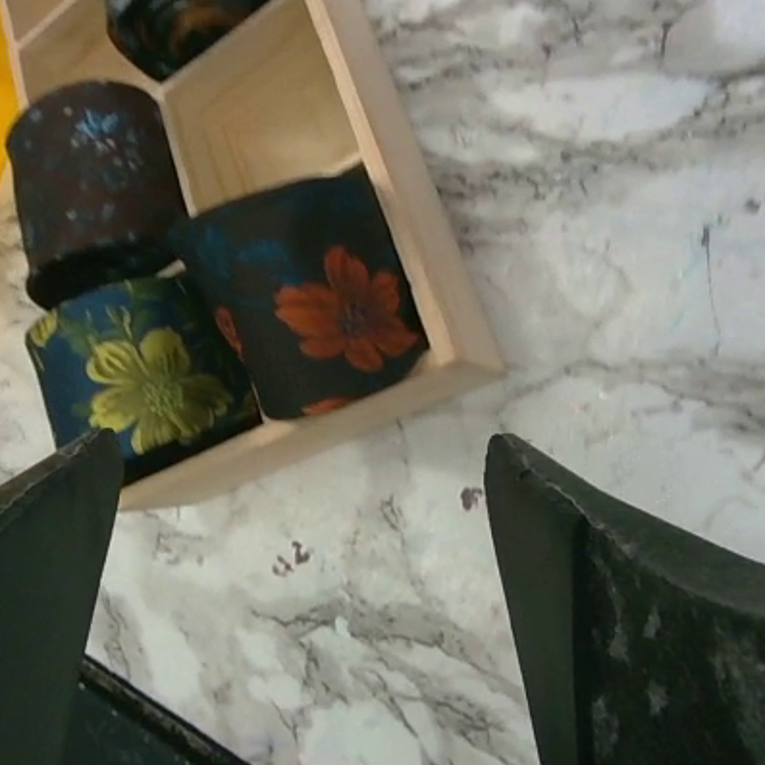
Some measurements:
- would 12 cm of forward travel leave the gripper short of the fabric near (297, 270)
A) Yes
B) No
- B) No
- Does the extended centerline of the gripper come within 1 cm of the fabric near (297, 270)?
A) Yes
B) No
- B) No
